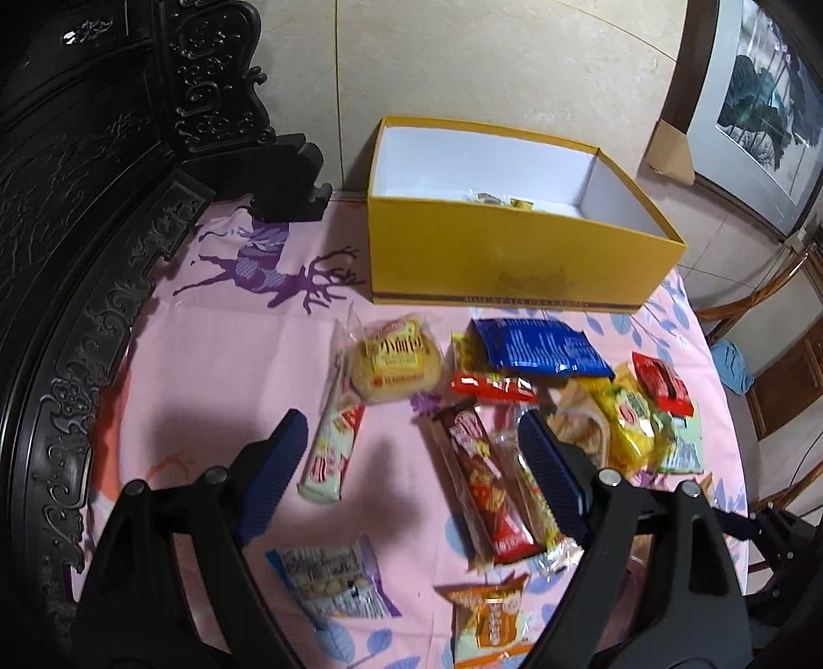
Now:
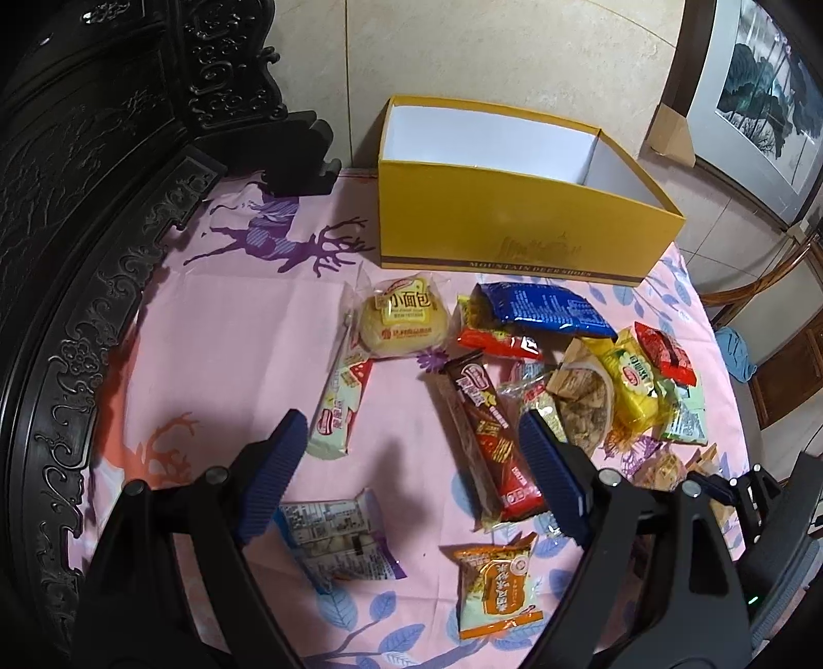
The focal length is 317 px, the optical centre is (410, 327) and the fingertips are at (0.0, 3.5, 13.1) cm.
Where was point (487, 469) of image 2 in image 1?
[480, 517]
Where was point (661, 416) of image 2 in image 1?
[656, 452]
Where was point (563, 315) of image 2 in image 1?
[559, 356]
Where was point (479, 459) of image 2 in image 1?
[472, 507]
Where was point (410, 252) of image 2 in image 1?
[402, 288]
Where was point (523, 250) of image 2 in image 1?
[519, 285]
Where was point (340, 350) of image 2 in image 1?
[332, 393]
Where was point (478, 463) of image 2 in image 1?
[471, 511]
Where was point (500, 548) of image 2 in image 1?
[492, 588]
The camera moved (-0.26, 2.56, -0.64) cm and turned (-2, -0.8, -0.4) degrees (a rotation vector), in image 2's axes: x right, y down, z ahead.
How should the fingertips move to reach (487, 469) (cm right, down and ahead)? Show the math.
Match in image 1: (480, 517)
Lens distortion: too large to triangulate
Estimated depth ~ 18.3 cm
Right of the camera ~ 4.9 cm
Down from the camera ~ 9.1 cm
Offset = (right, down, depth) - fingertips = (4.9, 9.1, 18.3) - (0.0, 3.5, 13.1) = (4.9, 5.6, 5.2) cm
Would the fingertips close on that exact spot? no
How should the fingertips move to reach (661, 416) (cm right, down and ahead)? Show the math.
Match in image 1: (656, 452)
Lens distortion: too large to triangulate
Estimated depth ~ 20.2 cm
Right of the camera ~ 21.7 cm
Down from the camera ~ 7.7 cm
Offset = (right, down, depth) - fingertips = (21.7, 7.7, 20.2) - (0.0, 3.5, 13.1) = (21.7, 4.2, 7.1) cm
Would the fingertips close on that exact spot? no
